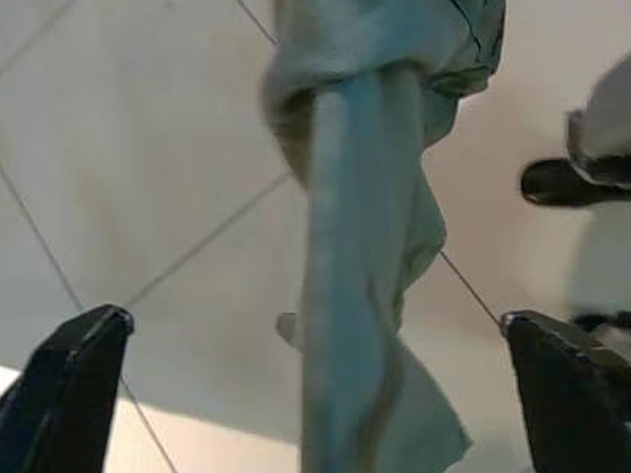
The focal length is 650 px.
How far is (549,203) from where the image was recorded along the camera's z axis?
36.81 inches

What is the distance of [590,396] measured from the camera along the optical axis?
8.7cm

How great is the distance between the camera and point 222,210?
1.024m

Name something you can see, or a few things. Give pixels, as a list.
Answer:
- twisted cloth (360,267)

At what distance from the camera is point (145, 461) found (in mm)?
998

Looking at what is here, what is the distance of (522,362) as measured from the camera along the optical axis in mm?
111

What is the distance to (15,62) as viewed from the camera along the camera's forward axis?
44.34 inches

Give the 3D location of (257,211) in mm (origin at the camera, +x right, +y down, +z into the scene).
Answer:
(-93, -39, 1012)

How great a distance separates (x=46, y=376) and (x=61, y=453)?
1.0cm

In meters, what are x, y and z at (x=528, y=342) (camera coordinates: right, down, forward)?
(0.035, 0.018, 0.109)

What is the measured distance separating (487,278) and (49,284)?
2.326ft

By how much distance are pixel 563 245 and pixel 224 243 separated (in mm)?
499

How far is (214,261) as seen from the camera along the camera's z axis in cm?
101.4

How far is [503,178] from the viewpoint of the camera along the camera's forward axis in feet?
3.123

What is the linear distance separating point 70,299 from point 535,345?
1.050 metres
